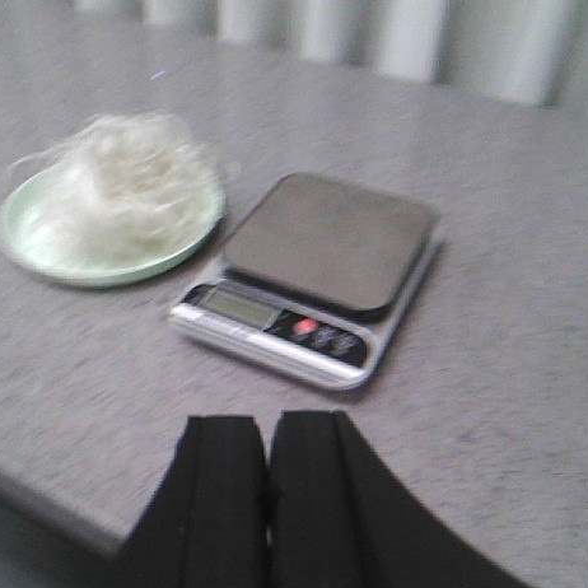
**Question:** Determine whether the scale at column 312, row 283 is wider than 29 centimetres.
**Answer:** No

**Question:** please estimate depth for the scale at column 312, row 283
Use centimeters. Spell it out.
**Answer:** Forty-four centimetres

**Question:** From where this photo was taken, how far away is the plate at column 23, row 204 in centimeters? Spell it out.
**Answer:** Fifty-five centimetres

